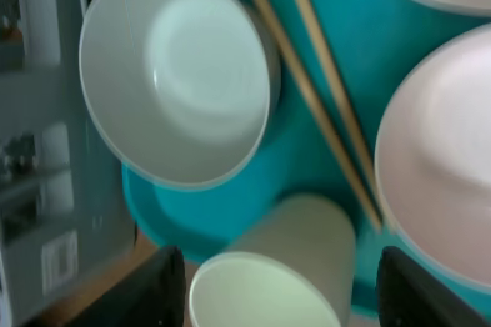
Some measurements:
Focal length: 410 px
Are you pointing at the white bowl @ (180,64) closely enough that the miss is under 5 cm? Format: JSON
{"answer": false}

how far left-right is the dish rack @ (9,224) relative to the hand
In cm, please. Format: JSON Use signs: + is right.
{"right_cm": -15.0}

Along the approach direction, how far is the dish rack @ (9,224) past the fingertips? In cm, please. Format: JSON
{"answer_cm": 10.5}

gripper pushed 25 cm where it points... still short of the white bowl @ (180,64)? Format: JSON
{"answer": false}

